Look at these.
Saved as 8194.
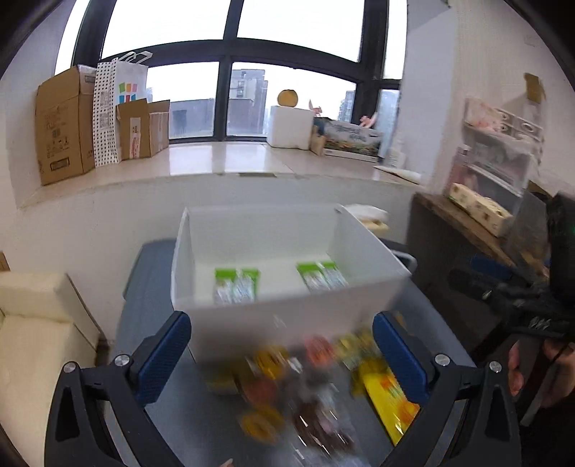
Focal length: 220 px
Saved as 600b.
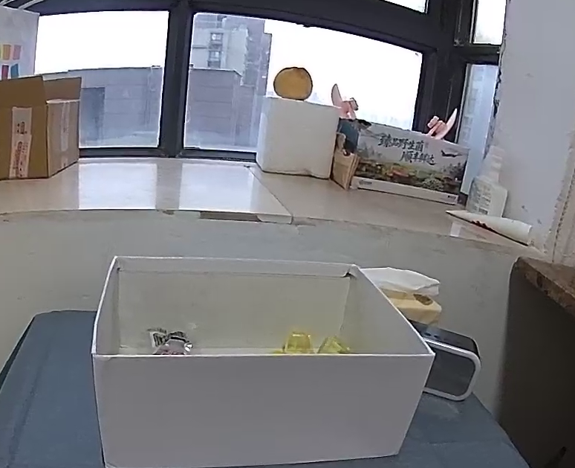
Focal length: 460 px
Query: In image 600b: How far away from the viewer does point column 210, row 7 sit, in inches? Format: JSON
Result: {"result_in": 42.4}
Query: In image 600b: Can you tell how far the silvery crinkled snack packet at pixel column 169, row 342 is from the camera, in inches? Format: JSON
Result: {"result_in": 18.9}
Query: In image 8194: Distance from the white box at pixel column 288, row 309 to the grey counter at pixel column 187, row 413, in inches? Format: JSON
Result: {"result_in": 7.0}
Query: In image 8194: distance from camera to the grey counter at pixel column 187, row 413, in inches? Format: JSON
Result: {"result_in": 7.3}
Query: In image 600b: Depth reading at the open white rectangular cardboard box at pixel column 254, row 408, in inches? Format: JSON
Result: {"result_in": 13.4}
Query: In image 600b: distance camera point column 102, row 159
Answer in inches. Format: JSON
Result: {"result_in": 41.7}
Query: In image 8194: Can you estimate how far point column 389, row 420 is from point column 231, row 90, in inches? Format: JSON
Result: {"result_in": 46.7}
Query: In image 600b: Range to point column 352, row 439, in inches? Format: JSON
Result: {"result_in": 15.0}
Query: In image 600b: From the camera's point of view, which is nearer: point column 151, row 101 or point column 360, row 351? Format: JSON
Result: {"result": "point column 360, row 351"}
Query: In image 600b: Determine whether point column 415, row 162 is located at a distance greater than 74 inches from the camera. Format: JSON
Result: {"result": false}
